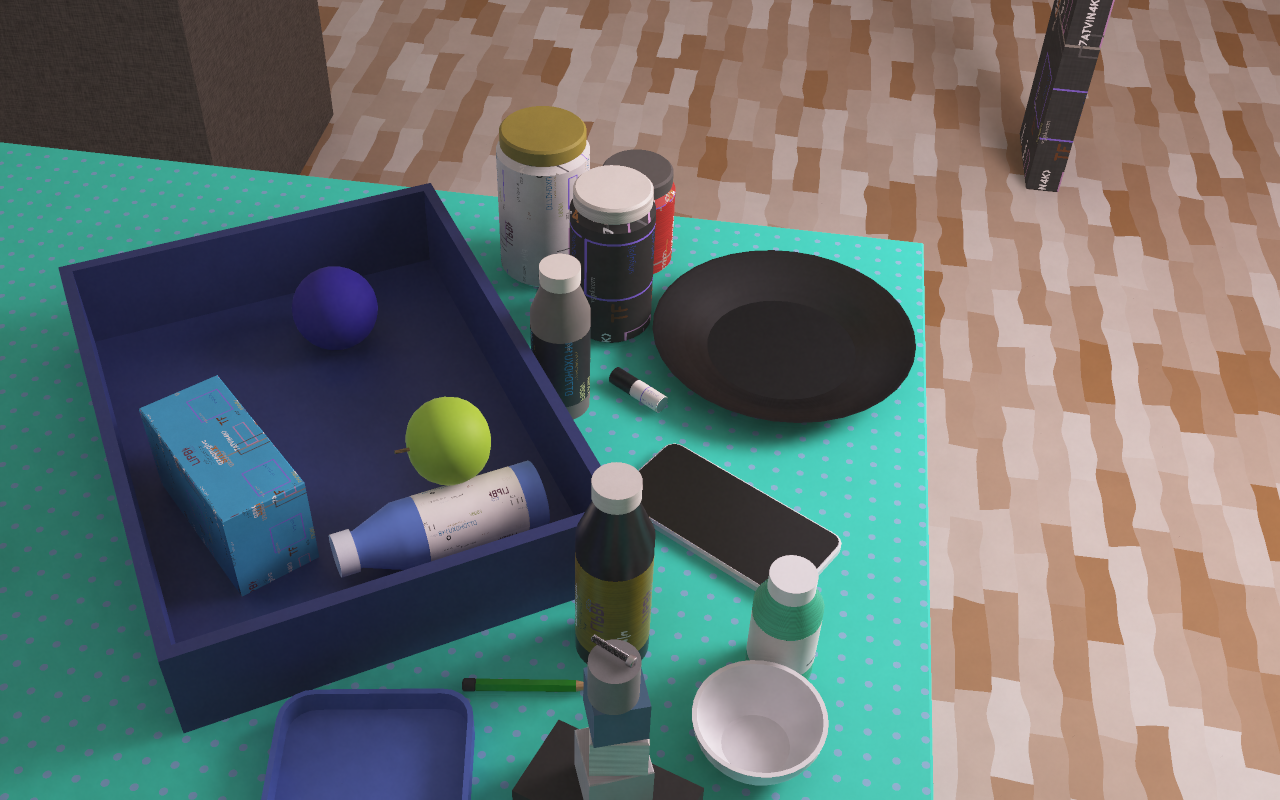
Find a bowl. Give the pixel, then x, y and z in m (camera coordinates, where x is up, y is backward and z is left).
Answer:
(759,722), at (-0.203, -0.863, -0.075)

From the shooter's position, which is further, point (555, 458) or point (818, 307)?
point (818, 307)

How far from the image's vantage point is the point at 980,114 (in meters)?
2.732

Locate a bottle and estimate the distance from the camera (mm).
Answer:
[563, 330], 994 mm

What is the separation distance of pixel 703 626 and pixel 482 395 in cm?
27.3

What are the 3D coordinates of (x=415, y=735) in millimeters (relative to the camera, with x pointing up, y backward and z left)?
(-208, -849, 139)

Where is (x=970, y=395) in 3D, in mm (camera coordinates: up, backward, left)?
(7, -2135, -515)

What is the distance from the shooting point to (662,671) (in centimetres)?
89.3

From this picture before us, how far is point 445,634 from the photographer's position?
0.897 meters

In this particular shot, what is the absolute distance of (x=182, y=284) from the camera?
110.2 centimetres

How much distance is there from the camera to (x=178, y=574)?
934 mm

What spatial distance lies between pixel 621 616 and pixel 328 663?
0.188 meters

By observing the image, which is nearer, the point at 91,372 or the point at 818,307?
the point at 91,372

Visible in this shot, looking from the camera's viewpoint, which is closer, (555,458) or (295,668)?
(295,668)

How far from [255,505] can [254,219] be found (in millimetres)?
432

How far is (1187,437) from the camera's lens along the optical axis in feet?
6.833

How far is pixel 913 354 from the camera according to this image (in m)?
1.093

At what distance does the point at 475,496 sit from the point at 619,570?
154 millimetres

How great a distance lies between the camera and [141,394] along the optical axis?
106.0cm
